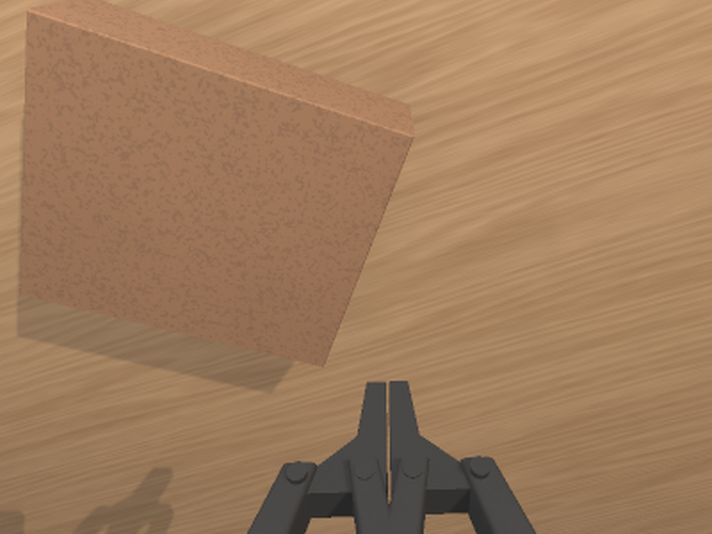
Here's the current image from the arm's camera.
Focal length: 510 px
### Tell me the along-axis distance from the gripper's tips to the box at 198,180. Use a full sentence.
Looking down the gripper's axis, the fingertips are behind the box by 11.4cm.

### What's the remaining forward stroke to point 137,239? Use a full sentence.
Depth-wise, along the approach, point 137,239 lies in front of the fingers by 11.4cm.

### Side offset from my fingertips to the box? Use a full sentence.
Seen from the wrist camera, the box is offset from the fingertips by 8.6cm left.

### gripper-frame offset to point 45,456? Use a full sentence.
The move that takes the tool tip to point 45,456, in its own frame, is 26.4cm left, 24.9cm down and 16.1cm forward.

